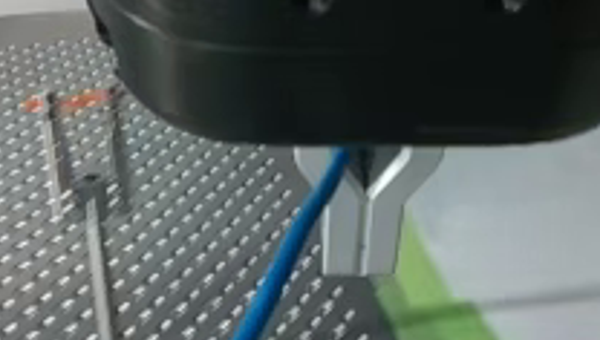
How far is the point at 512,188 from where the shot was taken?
604 mm

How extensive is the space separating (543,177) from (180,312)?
0.283 m

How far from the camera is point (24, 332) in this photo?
0.466 metres

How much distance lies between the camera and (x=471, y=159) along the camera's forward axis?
633mm

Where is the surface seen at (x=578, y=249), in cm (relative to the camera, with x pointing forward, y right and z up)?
(54.9, 17.4, -5.0)

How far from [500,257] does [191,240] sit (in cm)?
19.0

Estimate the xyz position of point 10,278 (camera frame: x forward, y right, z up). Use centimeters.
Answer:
(50.2, -16.7, -6.2)

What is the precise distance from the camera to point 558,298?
0.508 meters

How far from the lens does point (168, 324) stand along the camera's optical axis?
477mm

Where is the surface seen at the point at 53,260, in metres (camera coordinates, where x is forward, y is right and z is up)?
(0.517, -0.146, -0.054)

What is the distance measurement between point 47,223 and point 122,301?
9.2cm

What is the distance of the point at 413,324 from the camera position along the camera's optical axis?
48.2 cm

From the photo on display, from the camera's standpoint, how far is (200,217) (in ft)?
1.827

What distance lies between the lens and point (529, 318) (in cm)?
49.2

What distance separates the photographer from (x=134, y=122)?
0.650m

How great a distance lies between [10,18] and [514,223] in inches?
19.10
